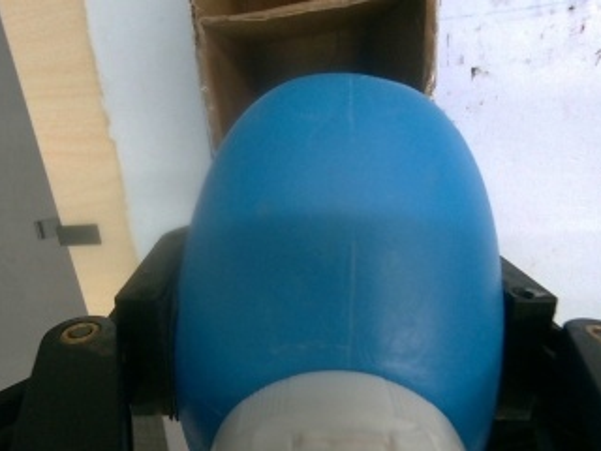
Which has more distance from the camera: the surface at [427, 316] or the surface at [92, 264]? the surface at [92, 264]
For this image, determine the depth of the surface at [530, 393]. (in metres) 0.081 m
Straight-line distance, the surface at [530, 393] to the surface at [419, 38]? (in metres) 0.148 m
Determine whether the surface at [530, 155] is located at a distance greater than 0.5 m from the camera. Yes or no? no
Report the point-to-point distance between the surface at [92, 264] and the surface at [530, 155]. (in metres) 0.422 m
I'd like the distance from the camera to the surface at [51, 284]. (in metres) 1.142 m
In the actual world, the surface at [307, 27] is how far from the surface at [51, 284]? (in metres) 1.209 m
